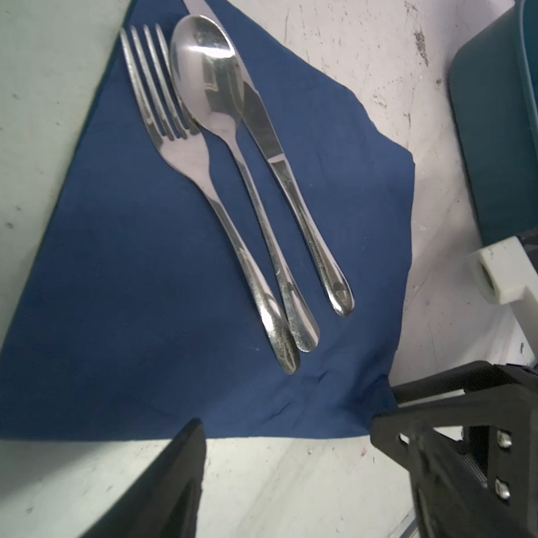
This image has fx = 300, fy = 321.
| sideways move to the fork at <179, 141> (centimeters; count right as positive) | -6.1 |
| Wrist-cam up/down from the tool axis toward the knife at <257, 118> | up |
| required lateral move for the teal tray at <520, 94> | right |
| the knife at <257, 118> left/right of gripper | left |
